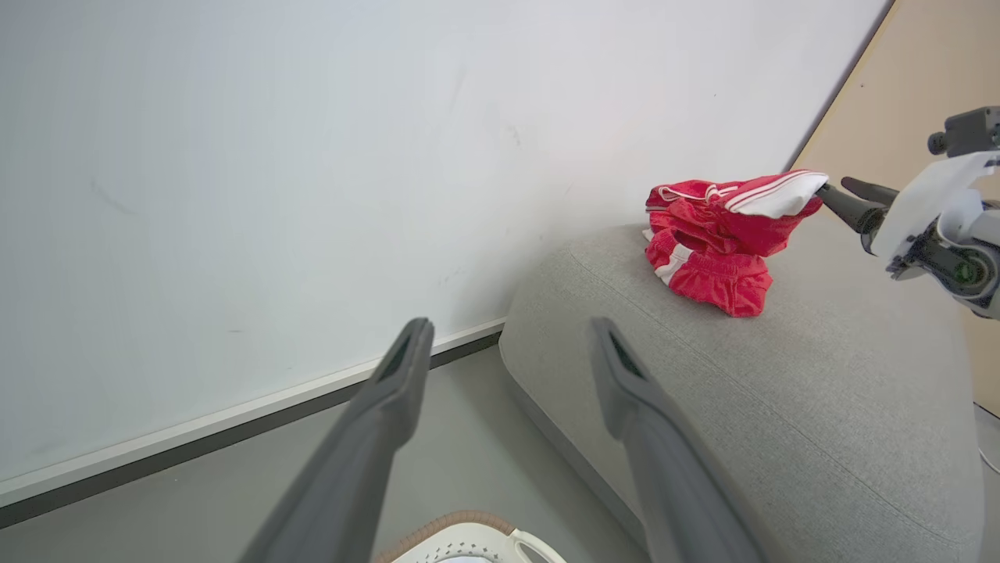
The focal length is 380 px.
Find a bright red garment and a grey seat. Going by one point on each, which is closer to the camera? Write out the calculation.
Bright red garment: pixel (720, 224), depth ≈ 45.7 cm
Grey seat: pixel (821, 388), depth ≈ 38.6 cm
Depths: 38.6 < 45.7
Closer to the camera: grey seat
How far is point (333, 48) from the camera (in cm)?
34.2
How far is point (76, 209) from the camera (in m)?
0.290
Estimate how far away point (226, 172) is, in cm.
34.5
